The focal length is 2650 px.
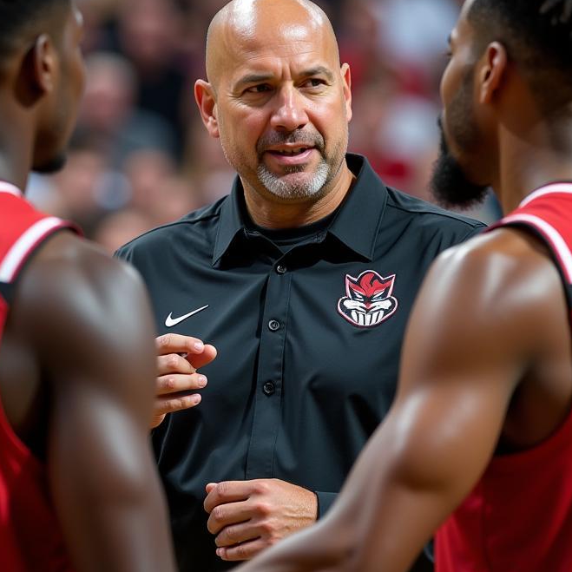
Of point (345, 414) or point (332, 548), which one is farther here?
point (345, 414)

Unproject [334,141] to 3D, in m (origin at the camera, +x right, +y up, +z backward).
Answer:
(0.13, 0.39, -7.09)

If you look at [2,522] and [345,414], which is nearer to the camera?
[2,522]

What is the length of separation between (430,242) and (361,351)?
1.49 ft

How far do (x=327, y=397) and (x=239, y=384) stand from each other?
0.91 feet

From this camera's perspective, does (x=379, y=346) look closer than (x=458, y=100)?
No

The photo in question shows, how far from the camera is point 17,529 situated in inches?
166

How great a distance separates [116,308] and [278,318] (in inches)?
101

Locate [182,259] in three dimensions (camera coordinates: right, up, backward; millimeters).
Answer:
(-278, 73, -7130)

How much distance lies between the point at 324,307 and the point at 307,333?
0.36 feet

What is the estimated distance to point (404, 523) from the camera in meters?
4.39

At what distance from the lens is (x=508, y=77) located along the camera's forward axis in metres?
4.88

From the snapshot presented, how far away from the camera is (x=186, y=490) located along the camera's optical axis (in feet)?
21.2

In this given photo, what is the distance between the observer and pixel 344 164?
7.22 metres

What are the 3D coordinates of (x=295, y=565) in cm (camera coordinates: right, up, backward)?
(2, -48, -459)

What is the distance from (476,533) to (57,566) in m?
0.78

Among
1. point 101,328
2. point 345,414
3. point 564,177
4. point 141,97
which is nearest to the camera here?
point 101,328

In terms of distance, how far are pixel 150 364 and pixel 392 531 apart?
0.54 metres

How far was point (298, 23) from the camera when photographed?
725cm

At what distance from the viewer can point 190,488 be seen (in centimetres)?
644

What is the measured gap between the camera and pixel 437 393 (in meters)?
4.37

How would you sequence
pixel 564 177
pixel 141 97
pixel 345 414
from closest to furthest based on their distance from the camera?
pixel 564 177, pixel 345 414, pixel 141 97

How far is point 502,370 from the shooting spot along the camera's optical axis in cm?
434
